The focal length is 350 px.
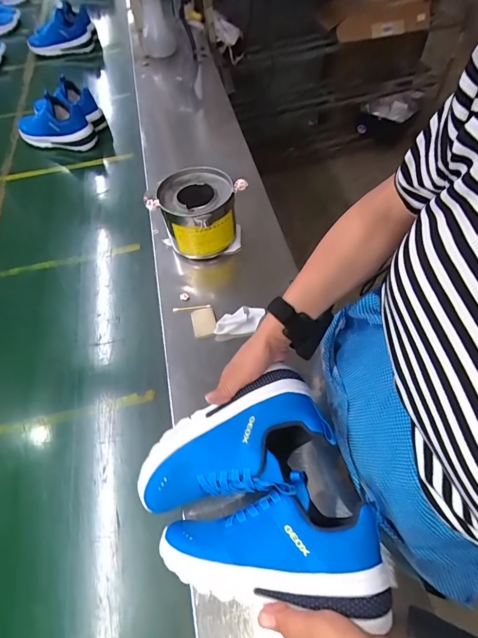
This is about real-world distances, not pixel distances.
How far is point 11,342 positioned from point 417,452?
2.072 ft

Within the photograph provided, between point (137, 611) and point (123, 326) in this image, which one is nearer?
point (137, 611)

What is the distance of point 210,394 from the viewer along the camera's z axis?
411mm

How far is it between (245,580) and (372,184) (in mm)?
1837

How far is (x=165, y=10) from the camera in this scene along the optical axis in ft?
3.581

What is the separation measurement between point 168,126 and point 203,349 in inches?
39.17

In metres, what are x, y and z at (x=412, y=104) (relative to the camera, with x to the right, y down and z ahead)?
(0.858, -1.060, 1.758)

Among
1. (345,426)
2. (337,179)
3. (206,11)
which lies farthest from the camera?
(337,179)

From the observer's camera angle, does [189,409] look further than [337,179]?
No

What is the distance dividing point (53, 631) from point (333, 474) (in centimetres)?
40.5

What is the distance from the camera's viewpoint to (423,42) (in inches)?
67.93

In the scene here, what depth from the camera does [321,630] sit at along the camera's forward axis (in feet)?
0.942

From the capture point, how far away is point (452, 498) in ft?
0.844

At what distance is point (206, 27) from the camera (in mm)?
1322

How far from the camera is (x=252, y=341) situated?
423mm

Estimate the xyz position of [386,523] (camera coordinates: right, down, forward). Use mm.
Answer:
(160, 222, 385)

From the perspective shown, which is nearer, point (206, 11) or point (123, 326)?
point (123, 326)

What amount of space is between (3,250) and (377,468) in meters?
1.030

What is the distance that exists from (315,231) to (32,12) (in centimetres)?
166.2

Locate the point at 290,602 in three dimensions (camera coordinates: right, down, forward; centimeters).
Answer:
(4.6, 25.5, 31.7)

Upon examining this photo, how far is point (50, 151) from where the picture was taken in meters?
0.994

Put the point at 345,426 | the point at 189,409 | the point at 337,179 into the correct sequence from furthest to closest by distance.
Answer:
the point at 337,179
the point at 189,409
the point at 345,426

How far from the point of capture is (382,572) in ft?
1.066
